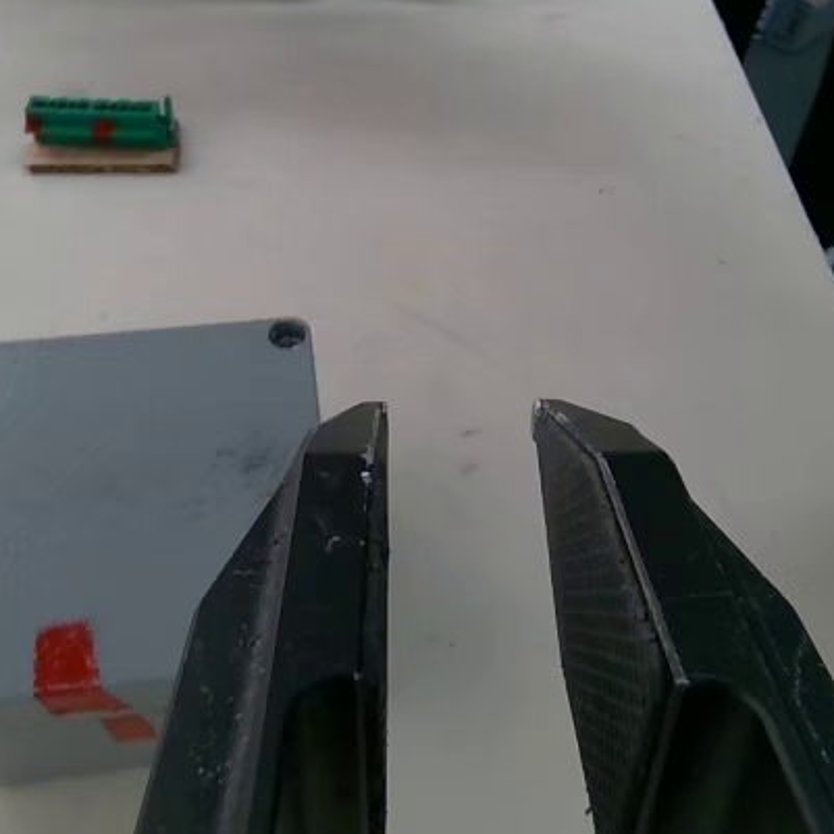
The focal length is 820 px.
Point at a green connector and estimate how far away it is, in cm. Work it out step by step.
Position in the image: (57, 119)
Edge pixels: (25, 122), (175, 122)
Apparent size = 175 - 25 = 150 px
Physical size ≈ 4.8 cm
Depth = focal length * physical size / apparent size = 820 * 4.8 / 150 = 26.2 cm
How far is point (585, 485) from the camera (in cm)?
7.6
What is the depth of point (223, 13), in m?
0.33
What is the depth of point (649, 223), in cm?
27.3
